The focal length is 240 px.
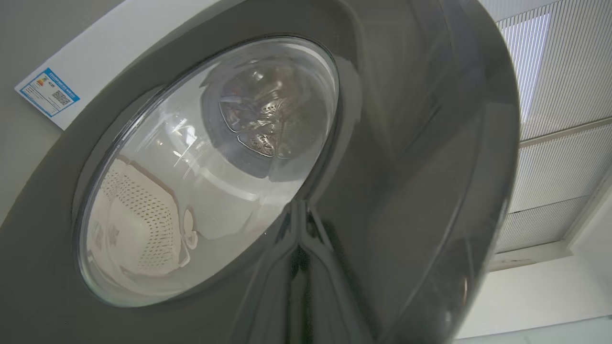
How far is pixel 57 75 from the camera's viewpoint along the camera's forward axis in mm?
381

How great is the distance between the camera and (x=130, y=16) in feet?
1.046

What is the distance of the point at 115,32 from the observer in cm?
33.3
